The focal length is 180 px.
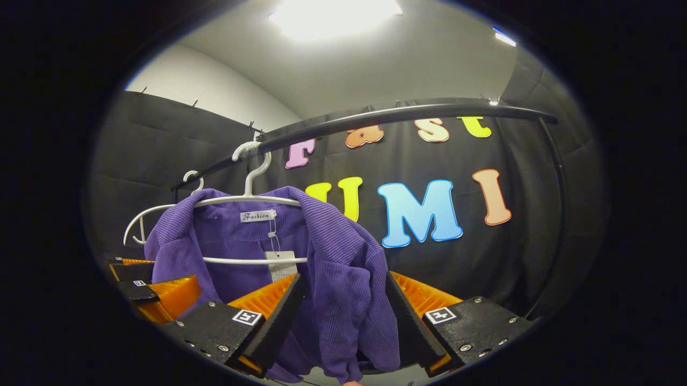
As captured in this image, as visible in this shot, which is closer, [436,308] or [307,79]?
[436,308]

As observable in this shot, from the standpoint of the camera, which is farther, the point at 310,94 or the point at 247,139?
the point at 310,94

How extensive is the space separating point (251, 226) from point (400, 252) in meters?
0.580

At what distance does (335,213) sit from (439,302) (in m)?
0.184

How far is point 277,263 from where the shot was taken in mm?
215

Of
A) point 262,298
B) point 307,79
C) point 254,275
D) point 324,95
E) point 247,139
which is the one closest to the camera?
point 262,298

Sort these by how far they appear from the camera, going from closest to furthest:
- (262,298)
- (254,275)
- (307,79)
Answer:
(262,298)
(254,275)
(307,79)

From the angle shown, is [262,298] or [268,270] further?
[268,270]

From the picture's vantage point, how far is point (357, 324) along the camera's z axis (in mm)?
201

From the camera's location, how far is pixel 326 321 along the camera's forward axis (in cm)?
19.5

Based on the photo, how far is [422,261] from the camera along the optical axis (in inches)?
23.10

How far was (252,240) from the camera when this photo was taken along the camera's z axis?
217mm

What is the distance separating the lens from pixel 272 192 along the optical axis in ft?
0.799

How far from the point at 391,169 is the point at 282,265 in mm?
696

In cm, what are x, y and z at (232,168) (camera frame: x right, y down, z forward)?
(-79.6, -23.2, 102.6)

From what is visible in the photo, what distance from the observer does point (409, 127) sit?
83.7 cm

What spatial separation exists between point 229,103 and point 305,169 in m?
1.648

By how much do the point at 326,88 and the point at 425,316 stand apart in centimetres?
257.6

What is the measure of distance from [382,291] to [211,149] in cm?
126.8

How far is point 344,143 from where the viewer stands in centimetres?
93.9

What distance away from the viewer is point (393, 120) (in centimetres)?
15.9

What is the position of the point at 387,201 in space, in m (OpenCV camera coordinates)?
(0.181, 0.024, 0.722)

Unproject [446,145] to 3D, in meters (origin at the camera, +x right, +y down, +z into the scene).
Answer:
(0.512, -0.293, 0.725)
